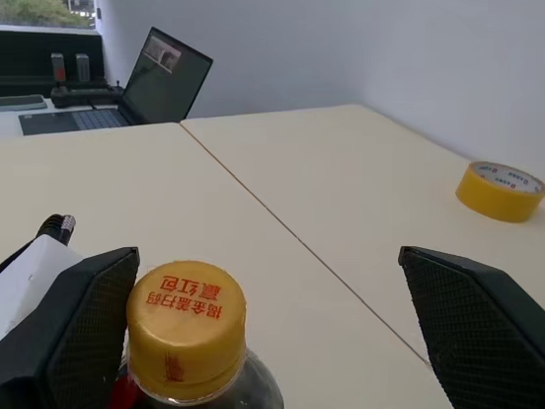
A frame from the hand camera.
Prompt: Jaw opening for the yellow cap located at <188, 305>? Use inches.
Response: approximately 1.0in

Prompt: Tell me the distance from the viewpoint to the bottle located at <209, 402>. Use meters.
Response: approximately 0.092m

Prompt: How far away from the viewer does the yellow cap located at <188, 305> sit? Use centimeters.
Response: approximately 8.8cm

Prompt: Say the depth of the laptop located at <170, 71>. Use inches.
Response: approximately 36.1in

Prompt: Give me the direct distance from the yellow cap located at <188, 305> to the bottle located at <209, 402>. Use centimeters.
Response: approximately 2.5cm

